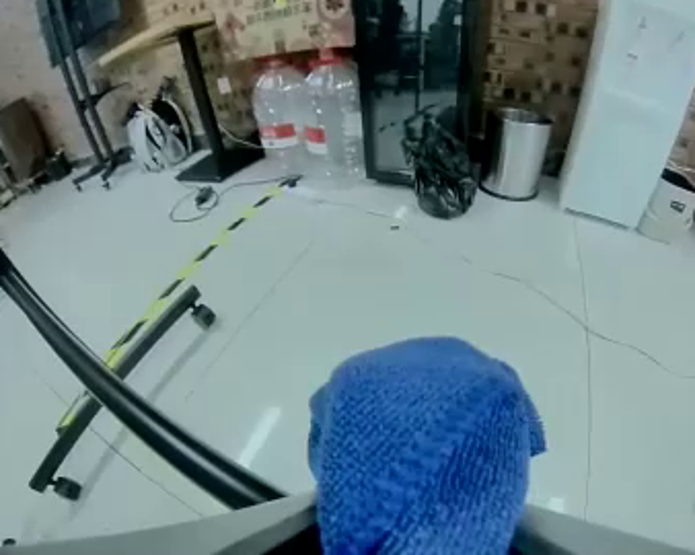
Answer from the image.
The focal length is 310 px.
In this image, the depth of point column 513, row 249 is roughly 82.7 cm.
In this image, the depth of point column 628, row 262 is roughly 72.9 cm.
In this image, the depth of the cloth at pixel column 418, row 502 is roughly 5.4 cm.
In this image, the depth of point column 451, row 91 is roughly 91.2 cm.
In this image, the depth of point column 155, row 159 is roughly 188.9 cm.
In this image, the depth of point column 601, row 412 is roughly 42.8 cm.
